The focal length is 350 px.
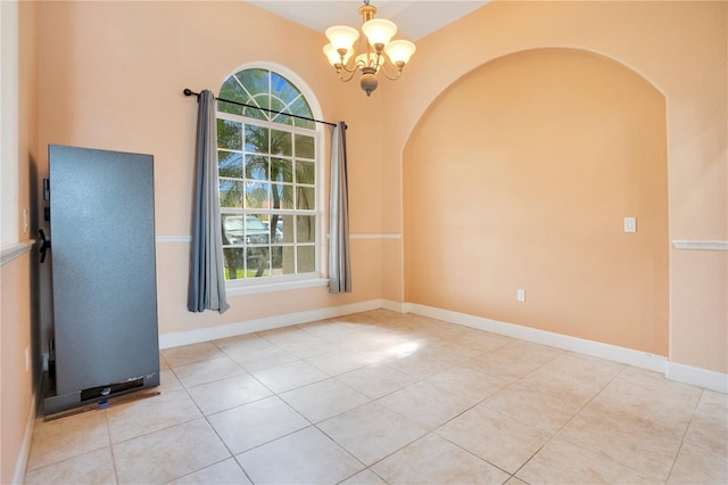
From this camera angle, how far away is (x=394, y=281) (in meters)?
4.69

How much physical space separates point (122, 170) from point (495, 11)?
3611mm

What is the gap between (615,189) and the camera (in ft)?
9.37

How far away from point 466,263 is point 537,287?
2.65 ft

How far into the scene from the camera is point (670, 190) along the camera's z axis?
8.18 feet

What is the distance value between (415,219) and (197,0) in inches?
128

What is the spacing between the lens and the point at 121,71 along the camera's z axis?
2986 millimetres

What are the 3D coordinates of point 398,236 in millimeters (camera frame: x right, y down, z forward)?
(453, -82, 4582)

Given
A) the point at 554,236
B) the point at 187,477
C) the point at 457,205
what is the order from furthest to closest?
the point at 457,205
the point at 554,236
the point at 187,477

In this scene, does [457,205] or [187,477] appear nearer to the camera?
[187,477]

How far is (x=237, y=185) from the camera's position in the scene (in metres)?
3.67

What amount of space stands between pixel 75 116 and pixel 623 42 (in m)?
4.33

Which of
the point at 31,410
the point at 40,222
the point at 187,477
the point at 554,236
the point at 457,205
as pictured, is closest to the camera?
the point at 187,477

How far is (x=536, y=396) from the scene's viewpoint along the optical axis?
2.29 metres

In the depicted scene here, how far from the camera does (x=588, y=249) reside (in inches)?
119

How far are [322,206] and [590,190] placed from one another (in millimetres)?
2776

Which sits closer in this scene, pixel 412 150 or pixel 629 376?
pixel 629 376

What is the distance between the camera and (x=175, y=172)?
3246 millimetres

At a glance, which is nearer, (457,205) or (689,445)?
(689,445)

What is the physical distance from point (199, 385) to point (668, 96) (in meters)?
3.89

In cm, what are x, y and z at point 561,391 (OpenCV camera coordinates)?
(133, 100, 238)

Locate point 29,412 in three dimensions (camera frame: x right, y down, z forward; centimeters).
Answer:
(-177, 90, 185)

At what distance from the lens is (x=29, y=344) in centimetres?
201
